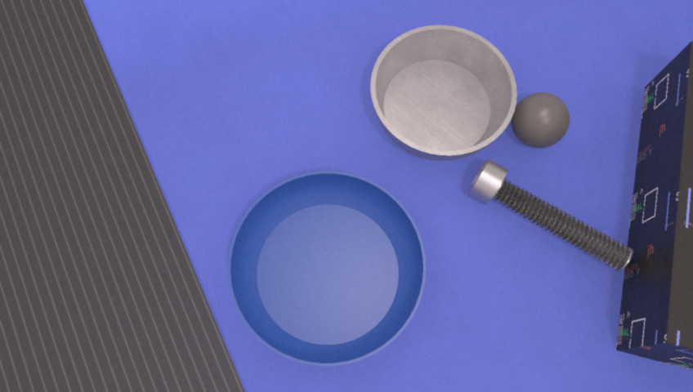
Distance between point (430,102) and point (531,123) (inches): 3.2 inches
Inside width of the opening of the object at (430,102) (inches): 4.0 inches
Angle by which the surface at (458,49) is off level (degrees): 72 deg
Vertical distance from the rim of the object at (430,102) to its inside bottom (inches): 1.2 inches
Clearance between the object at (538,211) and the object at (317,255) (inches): 2.1 inches
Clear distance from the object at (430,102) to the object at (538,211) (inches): 0.3 inches
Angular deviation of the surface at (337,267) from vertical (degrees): 90 deg
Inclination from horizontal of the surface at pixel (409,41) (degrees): 81 deg
